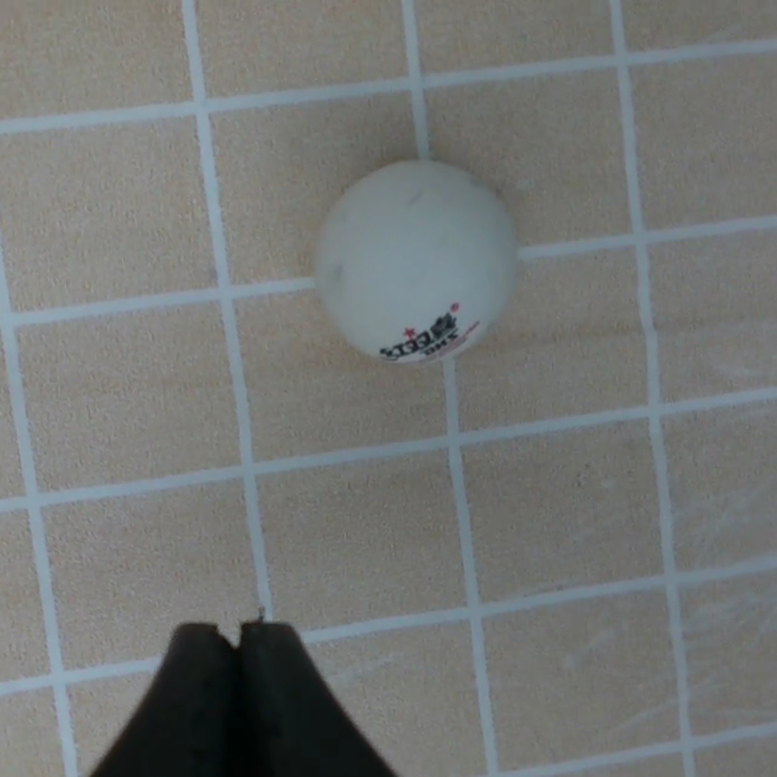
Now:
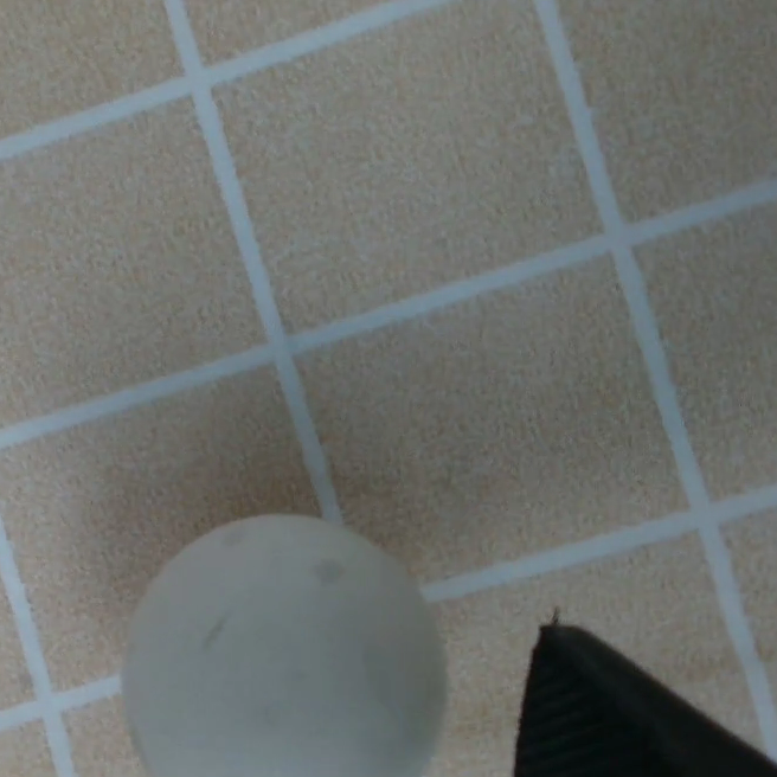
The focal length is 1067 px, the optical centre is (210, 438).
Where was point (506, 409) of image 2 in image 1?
[541, 151]
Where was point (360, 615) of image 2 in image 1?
[491, 208]
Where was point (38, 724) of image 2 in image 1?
[216, 301]
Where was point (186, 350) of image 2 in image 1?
[357, 71]
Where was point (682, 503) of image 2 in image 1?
[628, 229]
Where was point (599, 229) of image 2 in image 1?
[612, 53]
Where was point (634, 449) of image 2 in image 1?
[608, 191]
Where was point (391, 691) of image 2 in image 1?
[503, 251]
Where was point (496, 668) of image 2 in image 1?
[507, 312]
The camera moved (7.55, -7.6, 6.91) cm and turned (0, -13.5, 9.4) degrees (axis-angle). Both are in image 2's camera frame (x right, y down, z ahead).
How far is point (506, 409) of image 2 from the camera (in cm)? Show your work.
In image 1: (541, 151)
Lens distortion: small
Corrected for the turn = (541, 151) rotated by (0, 13.5, -9.4) degrees = (783, 44)
Disparity in y = 44 - 409 = -365 px
Pixels from centre = 44 - 438 = -394 px
Depth = (focal length · move down - pixels from centre · move ahead) / disparity = (1067 · (-7.6) - (-394) · 6.91) / (-365) = (-8109.2 - (-2722.54)) / (-365) = -5386.66 / (-365) = 14.8 cm
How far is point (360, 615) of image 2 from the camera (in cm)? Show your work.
In image 1: (491, 208)
Lens distortion: small
Corrected for the turn = (491, 208) rotated by (0, 13.5, -9.4) degrees = (735, 118)
Disparity in y = 118 - 615 = -497 px
Pixels from centre = 118 - 438 = -320 px
Depth = (focal length · move down - pixels from centre · move ahead) / disparity = (1067 · (-7.6) - (-320) · 6.91) / (-497) = (-8109.2 - (-2211.2)) / (-497) = -5898 / (-497) = 11.9 cm
